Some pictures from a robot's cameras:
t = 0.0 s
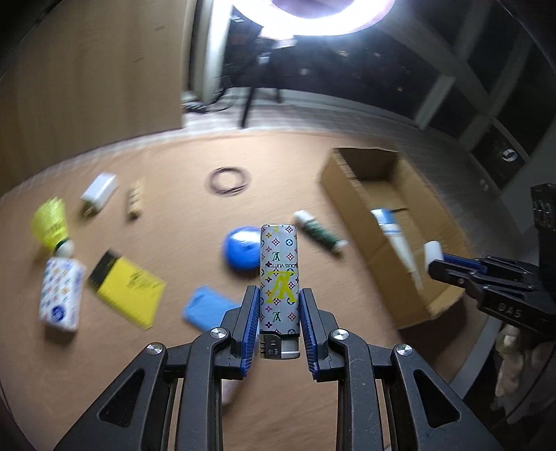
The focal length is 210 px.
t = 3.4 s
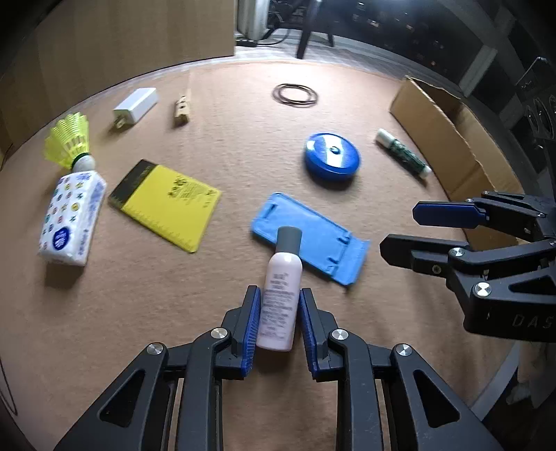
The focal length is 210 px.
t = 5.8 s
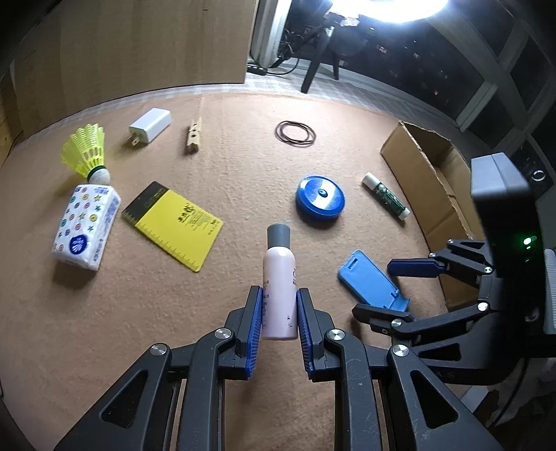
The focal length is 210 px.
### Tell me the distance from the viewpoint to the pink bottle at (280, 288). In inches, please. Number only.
4.4

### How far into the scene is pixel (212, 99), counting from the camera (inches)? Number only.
10.7

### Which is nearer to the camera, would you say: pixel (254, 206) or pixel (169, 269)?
pixel (169, 269)

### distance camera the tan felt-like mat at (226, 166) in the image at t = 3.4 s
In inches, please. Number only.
6.4

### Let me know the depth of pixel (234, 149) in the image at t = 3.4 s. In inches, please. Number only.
6.7

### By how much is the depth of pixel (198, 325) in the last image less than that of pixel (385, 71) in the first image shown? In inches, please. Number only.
14.0

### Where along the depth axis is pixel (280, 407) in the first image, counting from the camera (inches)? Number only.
6.1

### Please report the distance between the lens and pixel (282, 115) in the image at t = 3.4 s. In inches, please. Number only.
7.7

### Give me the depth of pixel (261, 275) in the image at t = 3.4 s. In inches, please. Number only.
5.2

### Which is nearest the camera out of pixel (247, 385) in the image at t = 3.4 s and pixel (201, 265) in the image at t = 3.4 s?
pixel (247, 385) in the image at t = 3.4 s

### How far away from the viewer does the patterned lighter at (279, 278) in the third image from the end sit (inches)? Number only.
4.7

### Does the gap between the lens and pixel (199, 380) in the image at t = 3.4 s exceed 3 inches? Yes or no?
No

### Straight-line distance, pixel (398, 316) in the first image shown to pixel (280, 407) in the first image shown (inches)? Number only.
6.6

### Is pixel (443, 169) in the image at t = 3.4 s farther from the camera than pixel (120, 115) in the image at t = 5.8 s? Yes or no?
No

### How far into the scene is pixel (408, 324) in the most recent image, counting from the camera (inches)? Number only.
4.4

